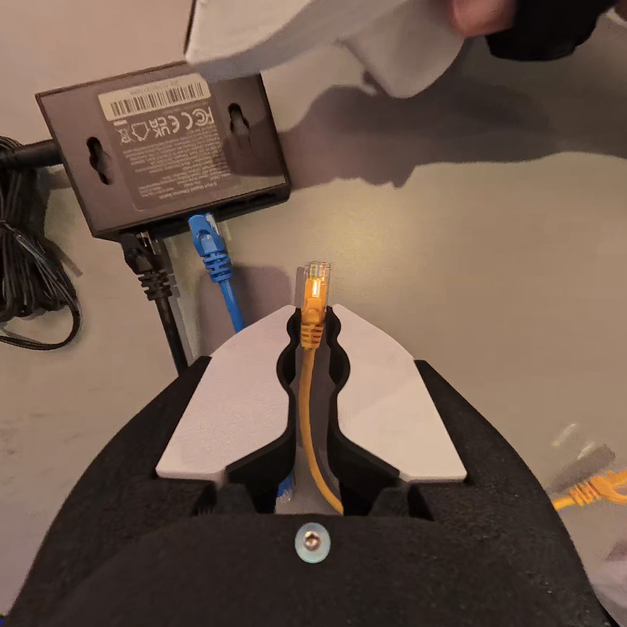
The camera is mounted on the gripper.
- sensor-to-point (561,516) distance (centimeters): 18.1
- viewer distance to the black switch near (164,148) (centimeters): 12.4
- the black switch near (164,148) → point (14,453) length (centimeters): 18.8
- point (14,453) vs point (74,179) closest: point (74,179)
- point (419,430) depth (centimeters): 7.2
